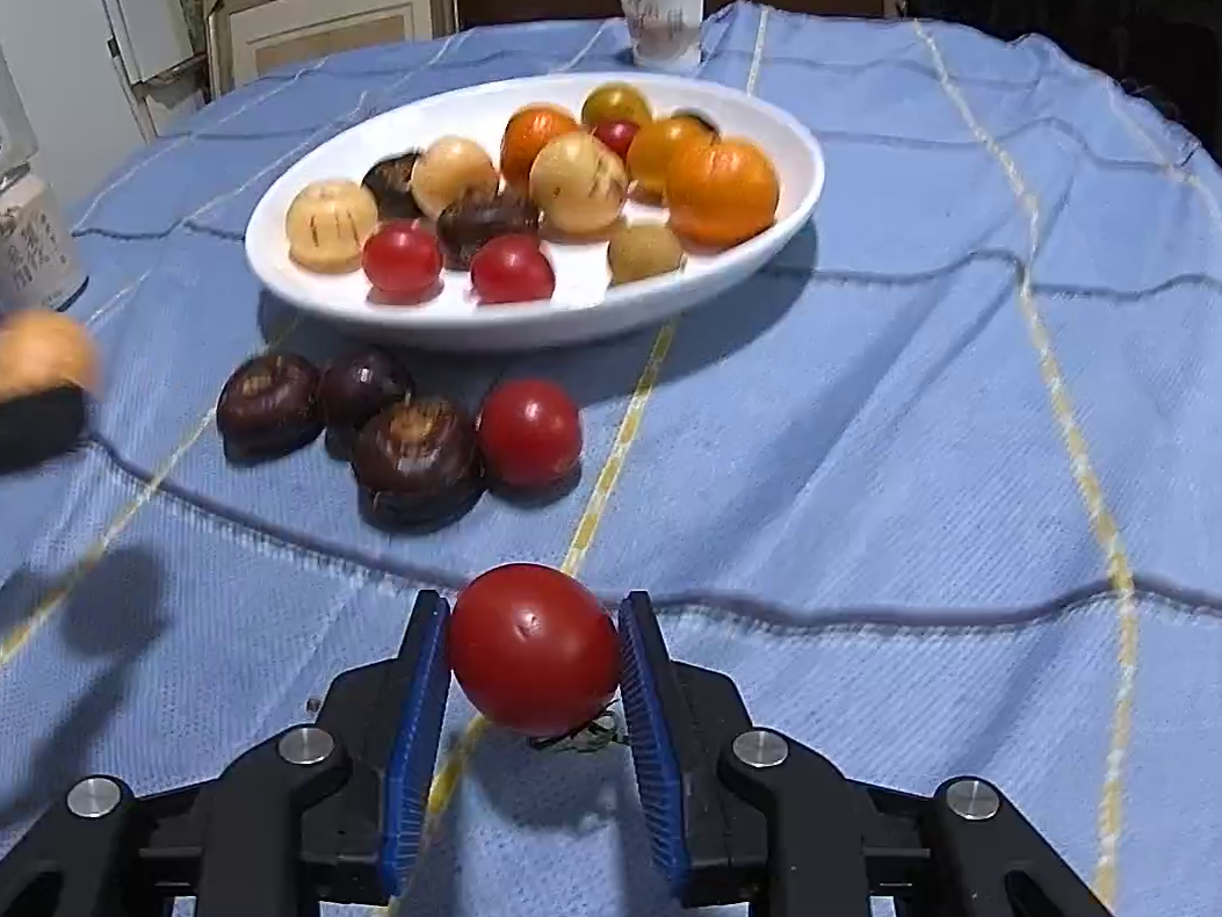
For the red tomato seen at 534,649, the width is 3 cm.
Measured point to point, the red tomato seen at 534,649 and the blue checked cloth seen at 882,498 are 12 cm apart.
